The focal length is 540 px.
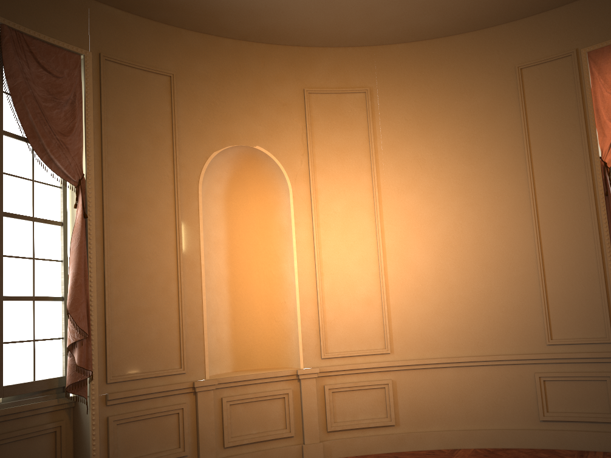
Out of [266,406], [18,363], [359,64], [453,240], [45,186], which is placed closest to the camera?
[18,363]

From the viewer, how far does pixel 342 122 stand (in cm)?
578

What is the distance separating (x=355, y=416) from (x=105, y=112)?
3.67 m

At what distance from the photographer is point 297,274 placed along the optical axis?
17.8 ft

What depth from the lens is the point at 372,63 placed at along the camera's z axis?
589 cm

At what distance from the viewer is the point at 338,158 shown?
225 inches

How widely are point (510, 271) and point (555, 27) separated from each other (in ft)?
8.07

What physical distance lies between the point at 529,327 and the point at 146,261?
365 cm

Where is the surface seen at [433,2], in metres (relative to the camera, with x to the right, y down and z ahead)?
(1.21, -2.14, 5.15)

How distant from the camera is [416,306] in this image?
17.9 feet

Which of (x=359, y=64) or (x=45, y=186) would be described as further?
(x=359, y=64)

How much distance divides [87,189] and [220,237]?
1491mm

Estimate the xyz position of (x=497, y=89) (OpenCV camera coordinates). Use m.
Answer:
(1.98, -1.44, 5.53)

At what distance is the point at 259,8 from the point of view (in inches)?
202

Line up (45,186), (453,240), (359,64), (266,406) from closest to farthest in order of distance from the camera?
1. (45,186)
2. (266,406)
3. (453,240)
4. (359,64)

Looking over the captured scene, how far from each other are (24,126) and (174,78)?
1.49 meters

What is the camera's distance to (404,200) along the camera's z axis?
5.63 m

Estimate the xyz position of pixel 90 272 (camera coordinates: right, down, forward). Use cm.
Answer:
(-174, 35, 445)

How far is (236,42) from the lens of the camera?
5661 mm

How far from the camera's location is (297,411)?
17.0 ft

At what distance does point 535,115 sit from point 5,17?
185 inches

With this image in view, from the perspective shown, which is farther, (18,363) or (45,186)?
(45,186)
